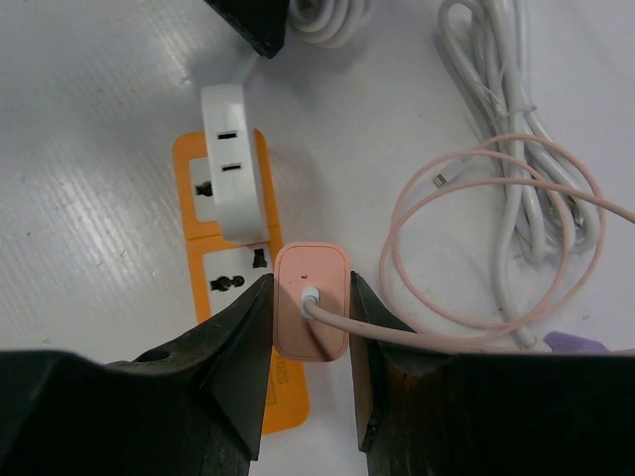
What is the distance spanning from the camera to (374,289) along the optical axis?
0.782ft

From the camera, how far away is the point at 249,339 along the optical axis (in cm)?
8.5

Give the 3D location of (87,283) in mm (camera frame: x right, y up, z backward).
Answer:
(-133, -26, -216)

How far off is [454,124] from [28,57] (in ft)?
0.853

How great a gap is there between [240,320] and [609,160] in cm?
28.9

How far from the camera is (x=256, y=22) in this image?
20.1cm

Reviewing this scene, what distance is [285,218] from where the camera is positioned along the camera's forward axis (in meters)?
0.235

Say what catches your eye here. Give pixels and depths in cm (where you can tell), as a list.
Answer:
- pink plug (312, 327)
- white adapter (230, 169): 15.6 cm

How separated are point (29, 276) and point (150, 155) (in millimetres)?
93

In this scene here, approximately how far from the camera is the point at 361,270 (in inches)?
9.38

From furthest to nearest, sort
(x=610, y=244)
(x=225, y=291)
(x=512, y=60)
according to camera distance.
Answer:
(x=610, y=244)
(x=512, y=60)
(x=225, y=291)

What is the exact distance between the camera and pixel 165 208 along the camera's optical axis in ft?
0.739

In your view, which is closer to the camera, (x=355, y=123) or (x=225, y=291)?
(x=225, y=291)

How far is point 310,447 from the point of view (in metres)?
0.069

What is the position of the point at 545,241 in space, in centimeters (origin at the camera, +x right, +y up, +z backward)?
(12.9, -0.3, -22.7)

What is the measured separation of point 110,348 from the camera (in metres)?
0.215

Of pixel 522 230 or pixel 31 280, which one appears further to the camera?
pixel 522 230

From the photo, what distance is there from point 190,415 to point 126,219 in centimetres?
21.2
